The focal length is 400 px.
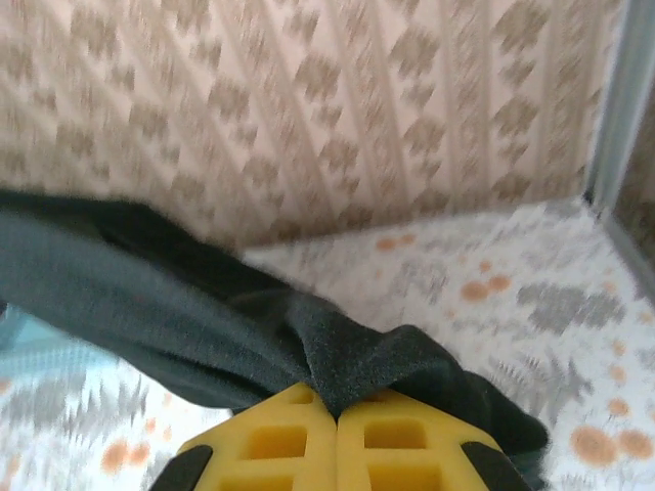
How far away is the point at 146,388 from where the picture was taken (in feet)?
2.080

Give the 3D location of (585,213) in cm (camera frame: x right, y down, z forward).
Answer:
(42.1, -5.3, 65.2)

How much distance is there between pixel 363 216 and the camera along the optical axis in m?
0.764

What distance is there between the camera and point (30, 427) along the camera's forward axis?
637 mm

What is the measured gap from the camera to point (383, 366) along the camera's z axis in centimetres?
8.1

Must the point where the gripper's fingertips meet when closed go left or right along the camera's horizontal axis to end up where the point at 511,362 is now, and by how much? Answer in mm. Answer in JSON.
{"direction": "right", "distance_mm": 232}

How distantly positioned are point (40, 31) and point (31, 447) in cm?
61.4

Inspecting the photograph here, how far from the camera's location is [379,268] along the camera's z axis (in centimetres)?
68.5

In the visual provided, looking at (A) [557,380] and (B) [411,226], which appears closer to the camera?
(A) [557,380]

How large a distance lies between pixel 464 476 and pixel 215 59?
0.621 metres

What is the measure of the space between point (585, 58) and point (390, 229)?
1.277 feet

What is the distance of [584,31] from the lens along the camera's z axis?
53.0 centimetres

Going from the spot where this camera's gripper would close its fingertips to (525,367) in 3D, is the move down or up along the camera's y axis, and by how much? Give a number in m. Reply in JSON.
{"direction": "down", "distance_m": 0.120}

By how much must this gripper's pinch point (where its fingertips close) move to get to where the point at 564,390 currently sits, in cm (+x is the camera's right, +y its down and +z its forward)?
(27.9, 13.8, 38.1)

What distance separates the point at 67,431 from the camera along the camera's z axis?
615 millimetres

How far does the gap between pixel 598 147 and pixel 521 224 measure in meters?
0.169

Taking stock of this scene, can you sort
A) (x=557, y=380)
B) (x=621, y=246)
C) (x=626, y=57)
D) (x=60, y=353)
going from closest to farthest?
(x=557, y=380) < (x=626, y=57) < (x=621, y=246) < (x=60, y=353)

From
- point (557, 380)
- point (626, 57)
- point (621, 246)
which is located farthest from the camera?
point (621, 246)

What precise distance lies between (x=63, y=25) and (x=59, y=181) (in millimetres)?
293

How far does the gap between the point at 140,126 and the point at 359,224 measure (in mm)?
418

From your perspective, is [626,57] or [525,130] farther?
[525,130]

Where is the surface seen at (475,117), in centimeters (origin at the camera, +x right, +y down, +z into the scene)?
(22.6, -20.0, 62.0)

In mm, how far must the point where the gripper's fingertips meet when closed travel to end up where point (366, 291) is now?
568

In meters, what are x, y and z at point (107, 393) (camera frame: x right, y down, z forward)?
(-0.363, 0.242, 0.646)

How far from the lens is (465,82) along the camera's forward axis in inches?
22.92

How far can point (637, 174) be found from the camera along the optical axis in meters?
0.600

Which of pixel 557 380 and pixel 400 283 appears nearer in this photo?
pixel 557 380
